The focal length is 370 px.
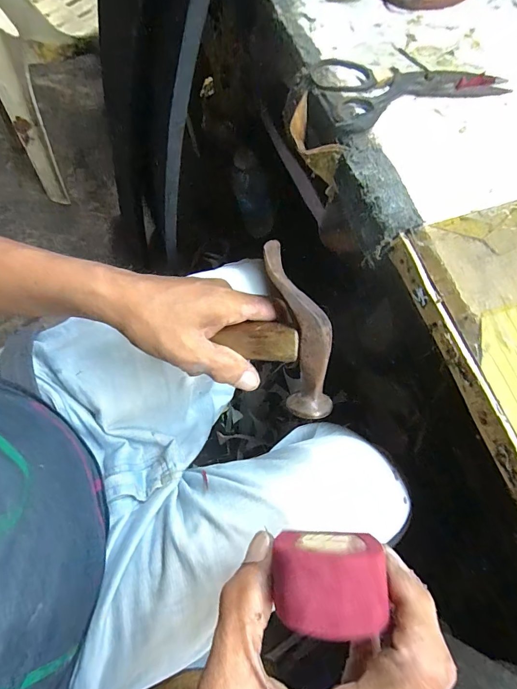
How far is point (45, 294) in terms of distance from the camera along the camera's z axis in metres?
0.274

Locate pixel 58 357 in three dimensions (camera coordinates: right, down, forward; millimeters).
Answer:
(-202, 13, 373)

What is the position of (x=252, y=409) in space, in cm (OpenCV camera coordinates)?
(-1.5, 15.2, 87.1)

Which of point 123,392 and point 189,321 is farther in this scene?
point 123,392

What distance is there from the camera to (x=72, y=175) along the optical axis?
1.129 m

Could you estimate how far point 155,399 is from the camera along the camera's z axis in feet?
1.313

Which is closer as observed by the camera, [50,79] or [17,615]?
[17,615]

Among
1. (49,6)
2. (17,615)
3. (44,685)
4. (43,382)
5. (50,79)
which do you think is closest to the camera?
(17,615)

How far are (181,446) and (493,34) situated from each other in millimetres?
527

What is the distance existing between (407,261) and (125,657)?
0.364 m

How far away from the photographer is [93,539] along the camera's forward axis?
30.4 centimetres

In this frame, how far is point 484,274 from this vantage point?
264 mm

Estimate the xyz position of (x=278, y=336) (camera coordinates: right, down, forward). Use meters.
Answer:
(0.015, -0.006, 0.276)

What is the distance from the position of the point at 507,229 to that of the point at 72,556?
40.7cm

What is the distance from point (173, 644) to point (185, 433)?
0.197 m

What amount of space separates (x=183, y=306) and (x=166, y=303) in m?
0.012

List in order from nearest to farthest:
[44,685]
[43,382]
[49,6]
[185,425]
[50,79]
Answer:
[44,685], [43,382], [185,425], [49,6], [50,79]

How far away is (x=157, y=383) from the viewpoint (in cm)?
39.6

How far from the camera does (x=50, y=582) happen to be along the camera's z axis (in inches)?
9.96

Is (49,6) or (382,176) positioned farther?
(49,6)

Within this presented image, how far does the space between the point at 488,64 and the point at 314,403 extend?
36.1 centimetres

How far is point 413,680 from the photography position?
0.467 feet

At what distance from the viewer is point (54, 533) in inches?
10.48
